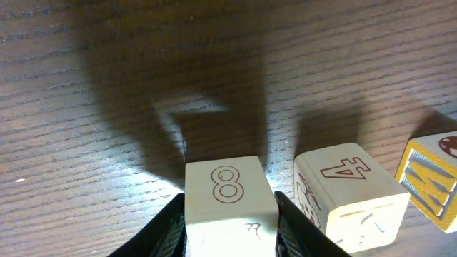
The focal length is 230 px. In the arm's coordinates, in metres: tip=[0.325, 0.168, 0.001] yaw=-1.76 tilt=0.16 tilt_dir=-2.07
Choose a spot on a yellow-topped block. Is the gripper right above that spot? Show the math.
Yellow-topped block: at (425, 175)
Going straight down, the gripper lands at: (225, 212)
Offset right in the image ≈ 0.091 m
Offset up in the image ≈ 0.008 m
Image right, in the arm's axes = (cos(yaw), sin(yaw)) = (cos(-1.76), sin(-1.76)) = (-0.188, -0.982)
Image up, in the arm's axes = (-sin(yaw), cos(yaw)) = (0.982, -0.188)
Move = offset right * image right + offset up * image up = 0.091 * (-0.188, -0.982) + 0.008 * (0.982, -0.188) = (-0.009, -0.091) m
Goal = tip + move = (0.325, 0.168) + (-0.009, -0.091) = (0.316, 0.077) m
Distance to move = sqrt((-0.009)^2 + (-0.091)^2) = 0.091 m
Lined up (within 0.02 m)? 0.091 >= 0.02, so no
